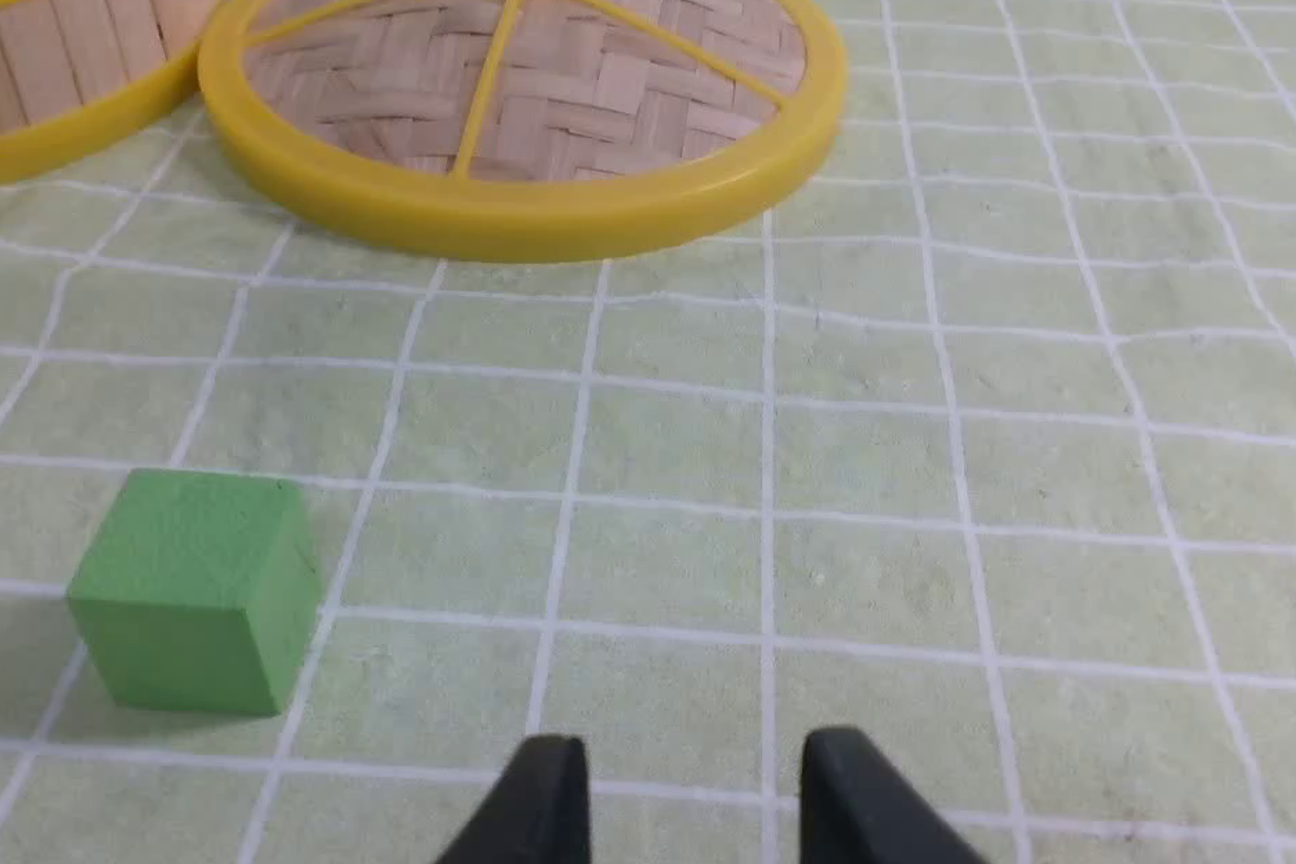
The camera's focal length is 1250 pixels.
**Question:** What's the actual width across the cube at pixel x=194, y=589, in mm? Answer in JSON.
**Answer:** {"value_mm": 51}

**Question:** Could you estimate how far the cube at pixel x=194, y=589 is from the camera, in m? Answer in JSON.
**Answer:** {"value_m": 0.233}

